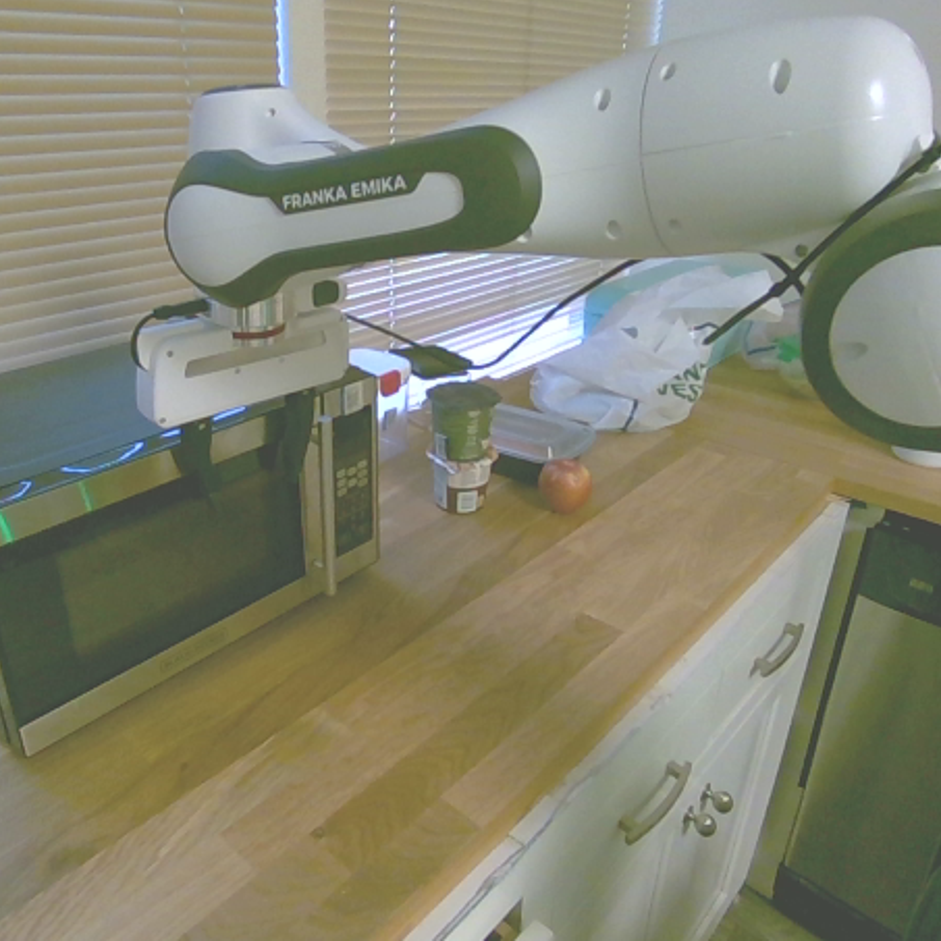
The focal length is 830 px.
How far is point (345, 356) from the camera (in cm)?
76.6
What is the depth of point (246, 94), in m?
0.592
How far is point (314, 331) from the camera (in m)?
0.738
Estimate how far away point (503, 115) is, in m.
0.429
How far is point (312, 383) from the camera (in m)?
0.758
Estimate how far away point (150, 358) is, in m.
0.647
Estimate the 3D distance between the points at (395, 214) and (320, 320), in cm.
27.8
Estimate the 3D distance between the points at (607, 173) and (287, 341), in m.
0.364
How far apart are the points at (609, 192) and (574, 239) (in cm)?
3.3
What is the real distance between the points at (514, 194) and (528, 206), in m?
0.011
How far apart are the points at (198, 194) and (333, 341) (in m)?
0.261
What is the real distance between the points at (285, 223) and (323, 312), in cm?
23.3
